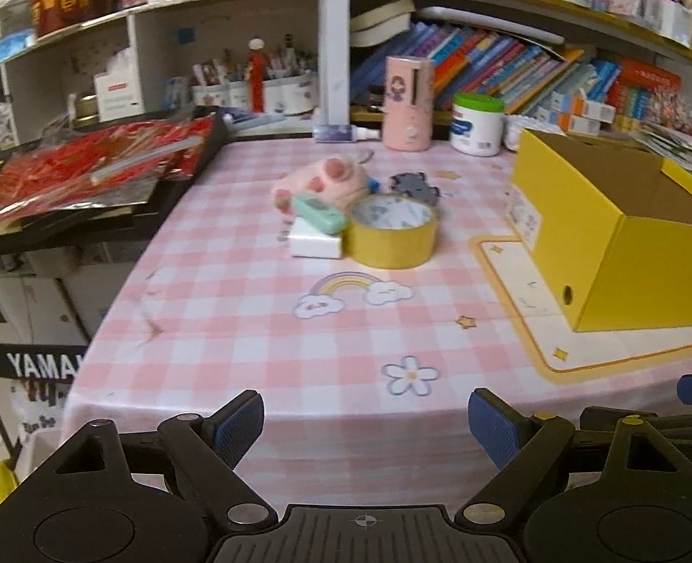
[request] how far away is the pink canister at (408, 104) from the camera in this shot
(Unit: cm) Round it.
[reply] 62 cm.
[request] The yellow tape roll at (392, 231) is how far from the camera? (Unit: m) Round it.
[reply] 0.37 m.
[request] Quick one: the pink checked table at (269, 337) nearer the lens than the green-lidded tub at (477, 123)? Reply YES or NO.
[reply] YES.
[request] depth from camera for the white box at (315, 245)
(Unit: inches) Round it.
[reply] 16 in.
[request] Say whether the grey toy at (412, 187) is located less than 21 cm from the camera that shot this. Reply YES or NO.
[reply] NO.
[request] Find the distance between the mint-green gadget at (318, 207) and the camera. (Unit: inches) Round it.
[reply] 16 in.
